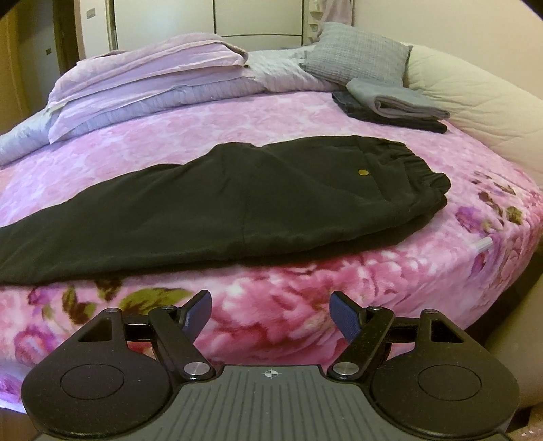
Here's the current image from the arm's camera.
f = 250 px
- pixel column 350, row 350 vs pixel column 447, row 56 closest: pixel column 350, row 350
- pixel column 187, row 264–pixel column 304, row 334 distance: 5.4 in
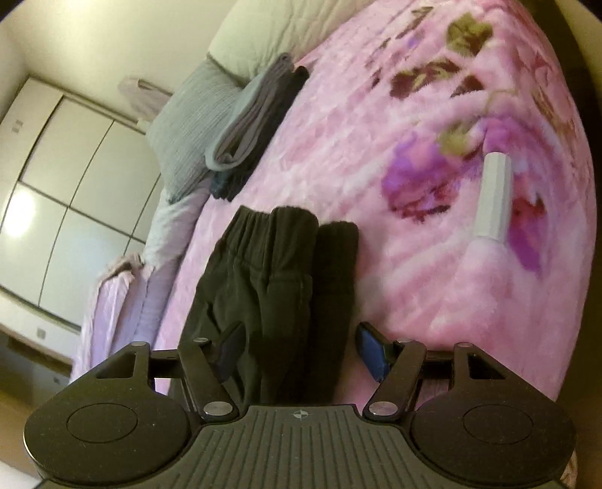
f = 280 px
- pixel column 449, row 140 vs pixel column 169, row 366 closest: pixel column 169, row 366
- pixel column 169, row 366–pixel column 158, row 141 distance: 37.5 in
